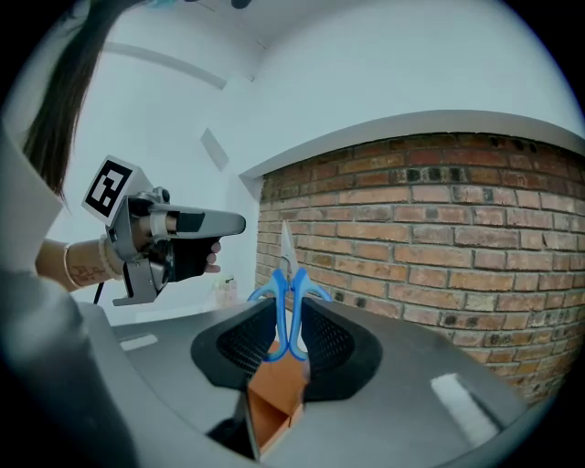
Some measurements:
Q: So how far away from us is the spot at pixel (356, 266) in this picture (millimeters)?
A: 421 millimetres.
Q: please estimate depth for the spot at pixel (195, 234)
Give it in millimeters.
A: 128 millimetres.
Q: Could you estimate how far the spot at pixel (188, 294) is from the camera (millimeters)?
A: 515 millimetres.
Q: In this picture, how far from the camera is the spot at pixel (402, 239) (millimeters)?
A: 337 millimetres.
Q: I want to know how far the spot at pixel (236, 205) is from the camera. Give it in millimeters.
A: 707 millimetres.
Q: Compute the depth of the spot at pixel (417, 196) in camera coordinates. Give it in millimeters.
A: 312 millimetres.
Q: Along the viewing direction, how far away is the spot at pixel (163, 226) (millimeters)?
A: 112 millimetres.
